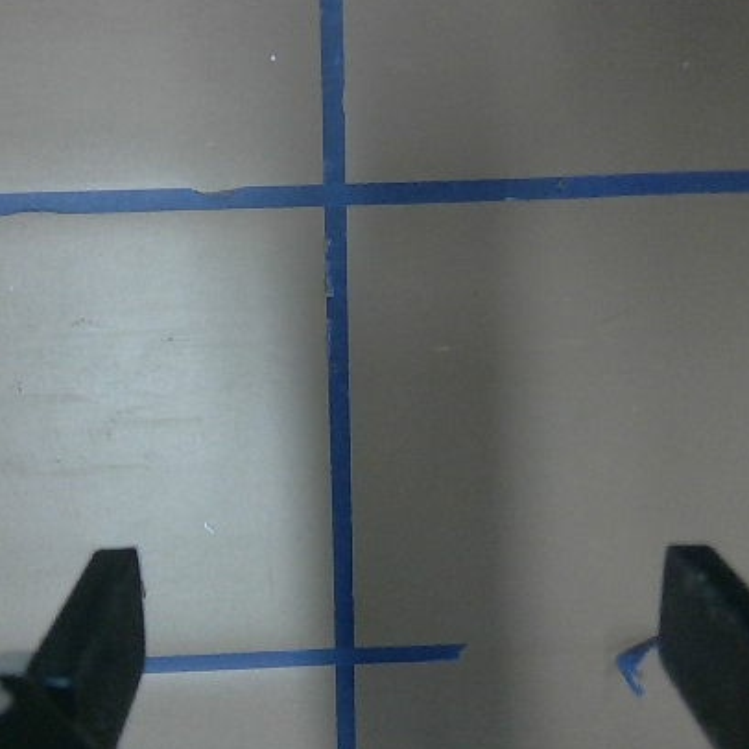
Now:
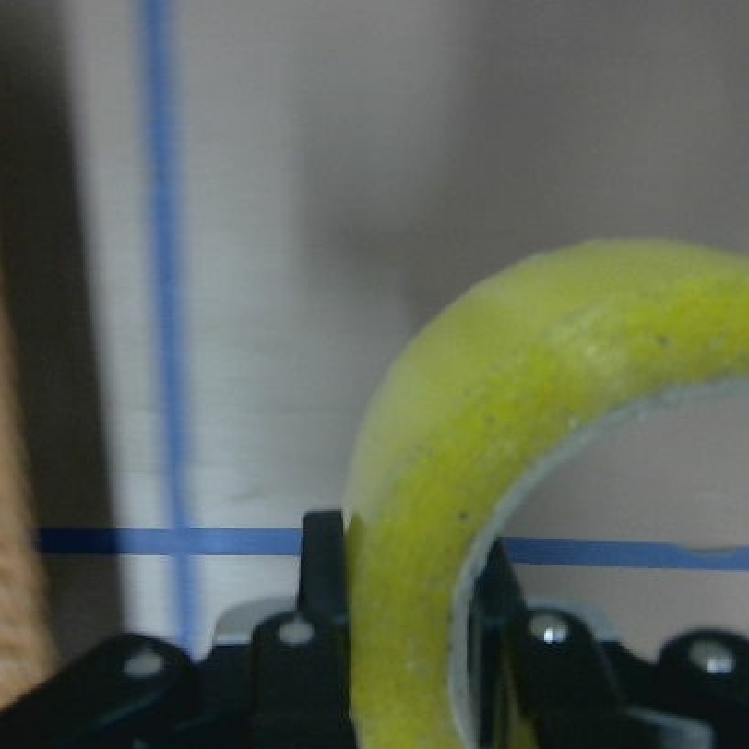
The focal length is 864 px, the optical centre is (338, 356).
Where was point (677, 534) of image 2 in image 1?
[209, 183]
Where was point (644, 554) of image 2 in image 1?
[186, 203]
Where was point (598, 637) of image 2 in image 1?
on the gripper
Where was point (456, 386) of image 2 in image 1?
out of view
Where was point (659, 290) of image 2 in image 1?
out of view
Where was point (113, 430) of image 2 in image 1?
out of view
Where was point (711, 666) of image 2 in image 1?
on the gripper
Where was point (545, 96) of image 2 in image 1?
out of view
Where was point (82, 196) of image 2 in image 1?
out of view
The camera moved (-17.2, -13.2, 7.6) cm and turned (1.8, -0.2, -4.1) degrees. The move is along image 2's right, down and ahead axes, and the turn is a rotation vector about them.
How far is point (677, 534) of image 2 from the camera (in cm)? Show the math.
In image 1: (209, 183)
Lens distortion: small
With the camera's turn undone = (209, 183) rotated by (-1.8, 0.2, 4.1) degrees = (224, 203)
Disparity in x = 224 - 677 = -453 px
Pixels from centre = 224 - 338 = -114 px
Depth = (focal length * move right - pixels from centre * move ahead) / disparity = (864 * (-17.2) - (-114) * 7.6) / (-453) = (-14860.8 - (-866.4)) / (-453) = -13994.4 / (-453) = 30.9 cm
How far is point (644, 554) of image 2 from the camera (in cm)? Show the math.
In image 1: (186, 203)
Lens distortion: small
With the camera's turn undone = (186, 203) rotated by (-1.8, 0.2, 4.1) degrees = (200, 221)
Disparity in x = 200 - 644 = -444 px
Pixels from centre = 200 - 338 = -138 px
Depth = (focal length * move right - pixels from centre * move ahead) / disparity = (864 * (-17.2) - (-138) * 7.6) / (-444) = (-14860.8 - (-1048.8)) / (-444) = -13812 / (-444) = 31.1 cm
